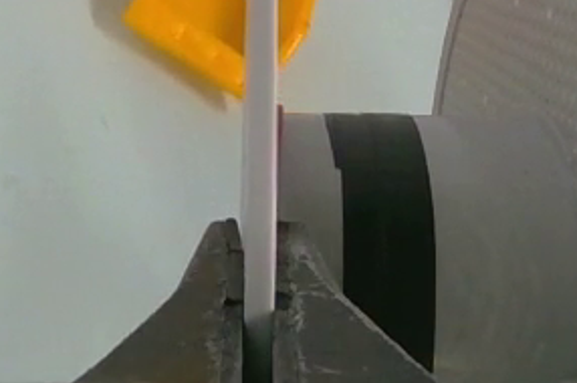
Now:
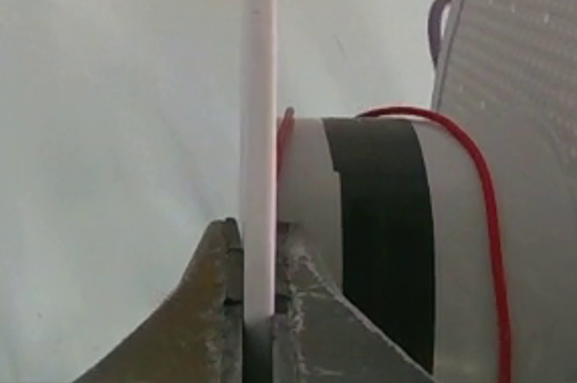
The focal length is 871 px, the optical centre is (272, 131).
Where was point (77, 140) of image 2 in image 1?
[91, 303]
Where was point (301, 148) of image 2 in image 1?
moved
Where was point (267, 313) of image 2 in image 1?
on the gripper
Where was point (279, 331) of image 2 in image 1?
on the gripper
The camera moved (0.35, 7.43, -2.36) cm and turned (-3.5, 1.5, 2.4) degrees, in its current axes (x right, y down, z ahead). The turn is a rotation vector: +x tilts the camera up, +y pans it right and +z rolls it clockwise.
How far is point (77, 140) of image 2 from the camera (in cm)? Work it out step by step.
In image 1: (91, 303)
Lens distortion: small
Without the rotation = (91, 303) rotated by (3.5, -1.5, -2.4) degrees = (75, 257)
Disparity in y = 257 − 140 = 117 px
Pixels from centre = 257 − 131 = 126 px
Depth = (focal length × move down − pixels from centre × move ahead) / disparity = (871 × 7.43 − 126 × (-2.36)) / 117 = (6471.53 − (-297.36)) / 117 = 6768.89 / 117 = 57.9 cm
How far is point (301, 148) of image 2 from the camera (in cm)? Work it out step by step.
In image 1: it moved, so can't triangulate
Estimated depth ≈ 17.2 cm
